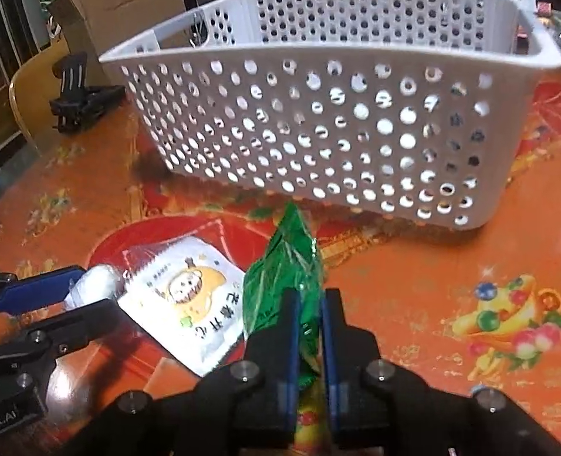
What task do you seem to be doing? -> Picking up small packets, perhaps to put in the basket.
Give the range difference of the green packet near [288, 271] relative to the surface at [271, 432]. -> 0.066 m
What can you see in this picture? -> A green wrapper and a white packet with a cartoon design lie on an orange-red patterned surface in front of a white basket full of holes, with dark gripper parts in the foreground.
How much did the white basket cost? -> I can't tell its price from a photo.
